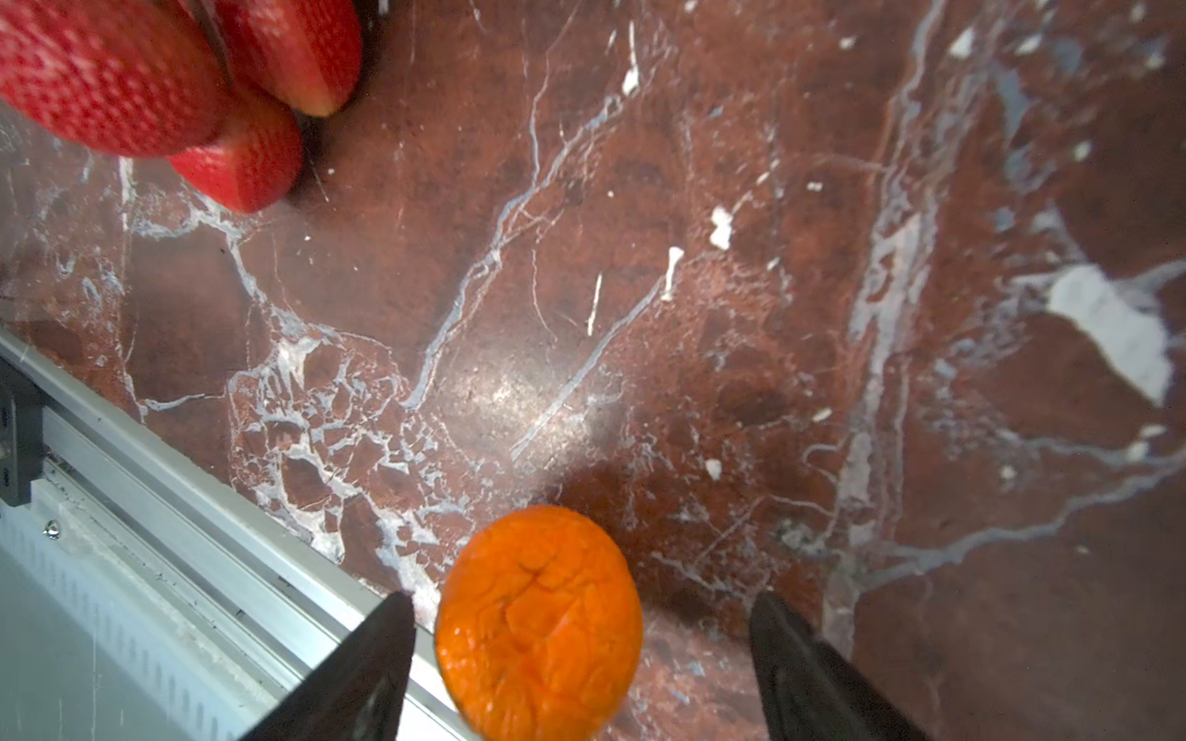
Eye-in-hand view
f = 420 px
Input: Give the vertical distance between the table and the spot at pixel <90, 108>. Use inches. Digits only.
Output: 2.3
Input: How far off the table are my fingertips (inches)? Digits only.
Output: 1.1
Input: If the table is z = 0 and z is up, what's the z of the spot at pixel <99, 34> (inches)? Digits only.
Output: 2.4
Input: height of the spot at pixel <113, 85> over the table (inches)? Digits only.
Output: 2.3
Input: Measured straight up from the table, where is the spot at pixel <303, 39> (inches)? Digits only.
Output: 1.0
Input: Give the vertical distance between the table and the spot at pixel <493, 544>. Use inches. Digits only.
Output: 1.1
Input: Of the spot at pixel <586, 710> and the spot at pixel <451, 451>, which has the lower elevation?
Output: spot at pixel <451, 451>
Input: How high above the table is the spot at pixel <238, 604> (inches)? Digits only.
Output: 0.0
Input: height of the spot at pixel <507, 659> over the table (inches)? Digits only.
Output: 1.5
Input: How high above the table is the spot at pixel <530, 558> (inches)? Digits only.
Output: 1.1
